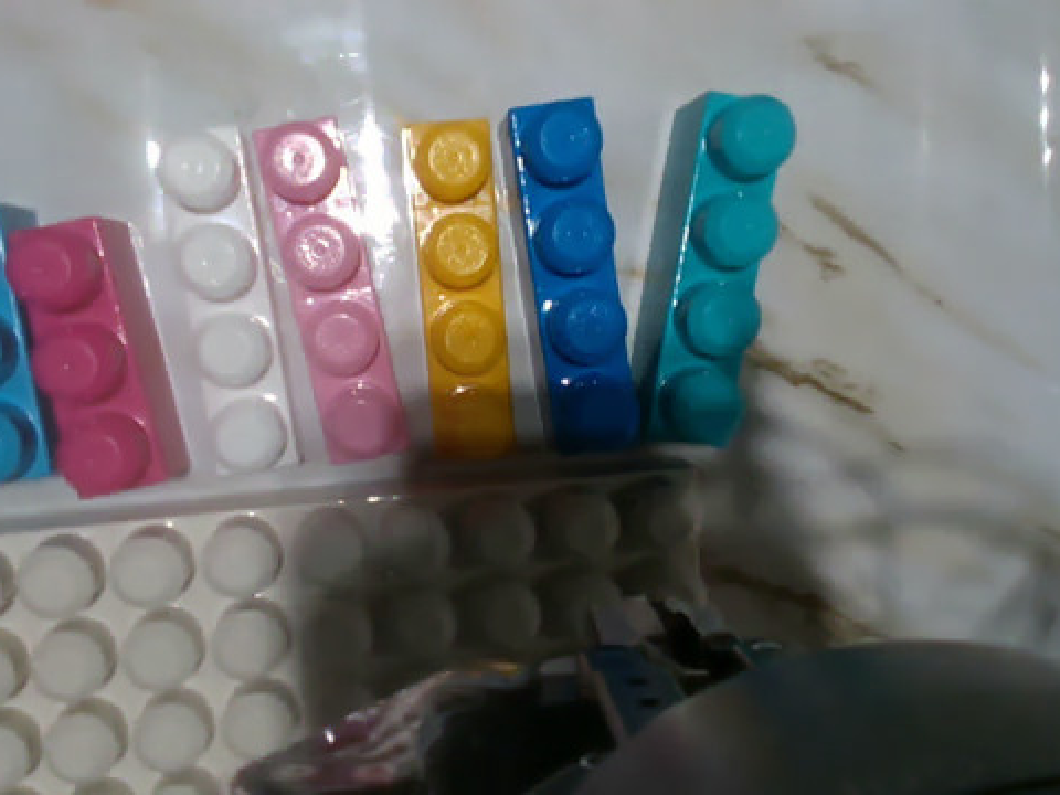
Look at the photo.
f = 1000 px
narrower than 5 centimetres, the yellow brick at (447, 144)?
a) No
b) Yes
b
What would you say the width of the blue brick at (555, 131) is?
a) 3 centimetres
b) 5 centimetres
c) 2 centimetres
a
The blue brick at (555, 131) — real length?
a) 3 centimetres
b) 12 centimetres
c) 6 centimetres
b
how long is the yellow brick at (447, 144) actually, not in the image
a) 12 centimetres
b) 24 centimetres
a
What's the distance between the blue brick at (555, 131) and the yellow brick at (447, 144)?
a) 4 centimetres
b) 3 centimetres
a
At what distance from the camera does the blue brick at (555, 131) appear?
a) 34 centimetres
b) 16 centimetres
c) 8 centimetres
a
